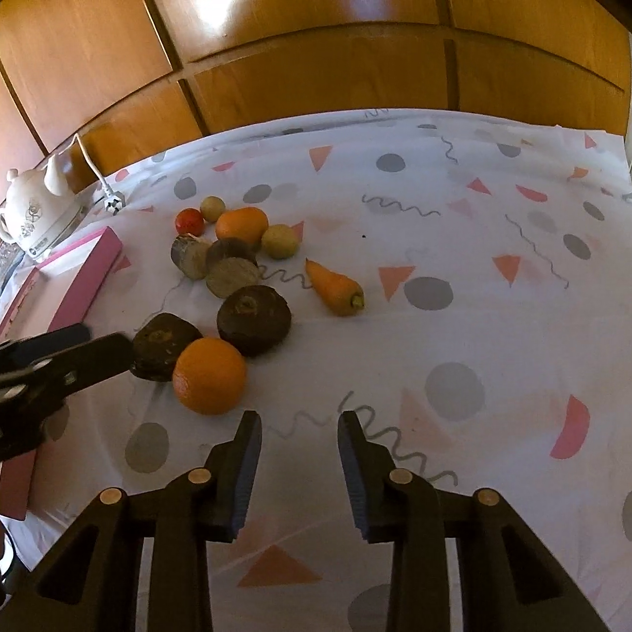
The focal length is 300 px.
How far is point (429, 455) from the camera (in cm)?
11.6
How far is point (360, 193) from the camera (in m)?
0.24
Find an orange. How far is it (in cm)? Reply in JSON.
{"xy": [209, 374], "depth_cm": 13.0}
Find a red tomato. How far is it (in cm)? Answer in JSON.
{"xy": [190, 222], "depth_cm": 24.3}
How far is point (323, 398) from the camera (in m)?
0.14
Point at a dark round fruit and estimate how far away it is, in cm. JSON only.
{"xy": [255, 317], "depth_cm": 15.7}
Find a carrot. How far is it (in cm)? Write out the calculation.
Pixel: (342, 292)
Opposite edges: (324, 303), (339, 273)
Apparent size = sqrt((339 - 324)**2 + (303 - 273)**2) = 34 px
Real size ~ 1.9 cm
Distance from the camera = focal length * real size / apparent size = 300 * 1.9 / 34 = 16.8 cm
